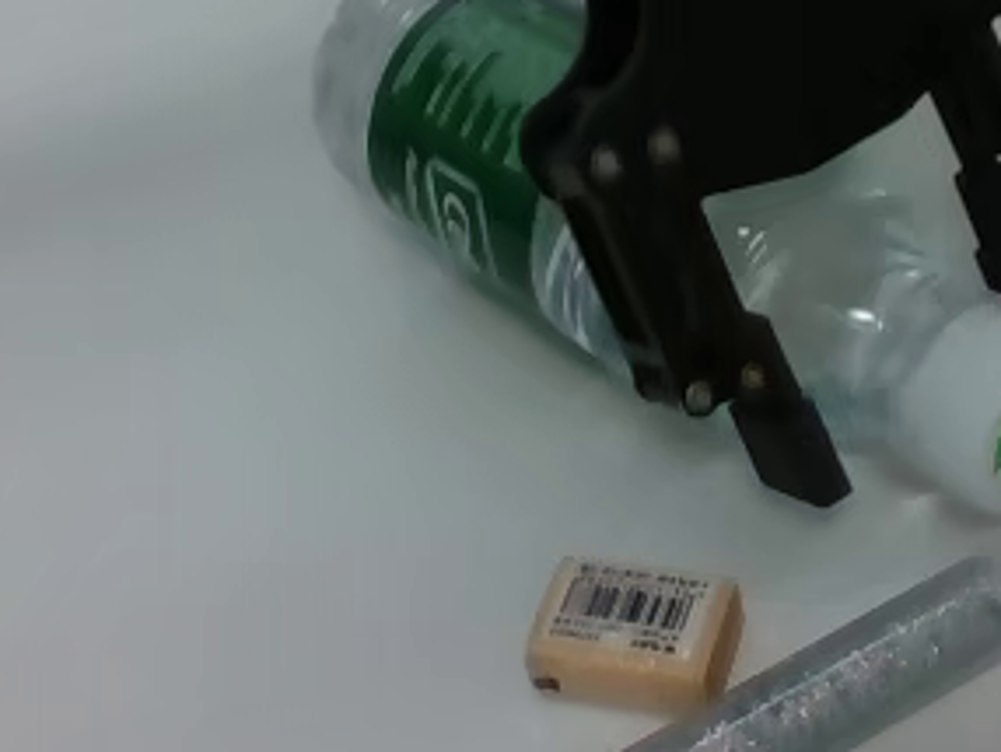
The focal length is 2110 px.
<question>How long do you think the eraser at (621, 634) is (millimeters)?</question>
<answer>Approx. 33 millimeters.</answer>
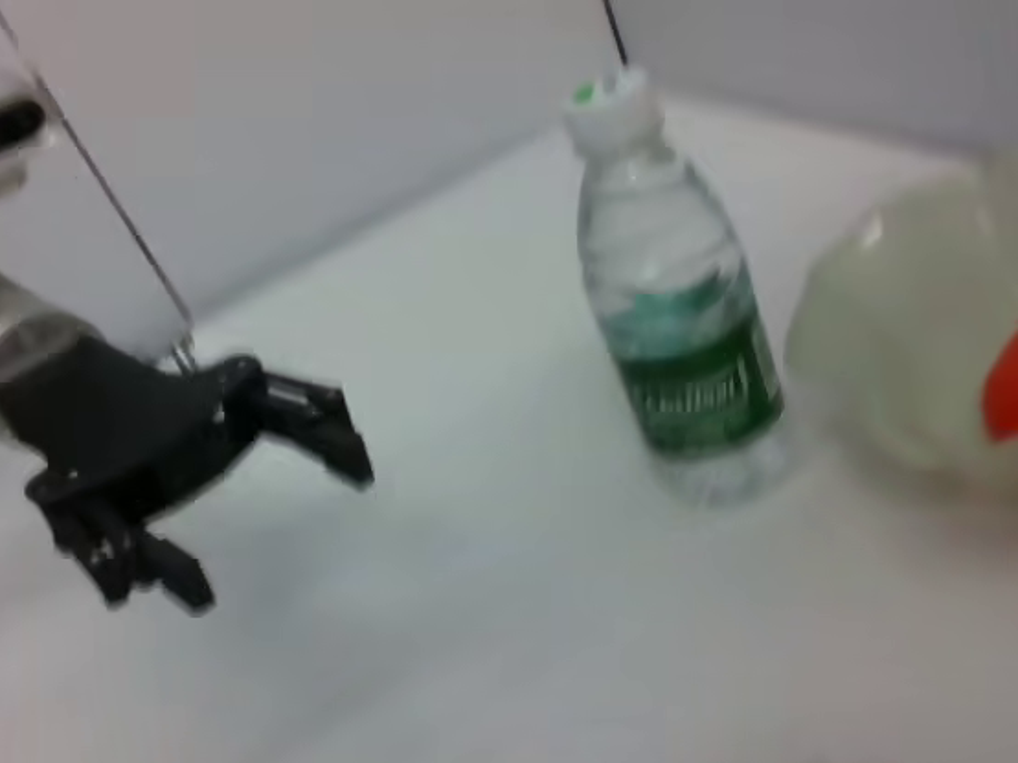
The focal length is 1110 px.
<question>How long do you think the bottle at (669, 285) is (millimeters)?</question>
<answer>Approx. 175 millimeters.</answer>
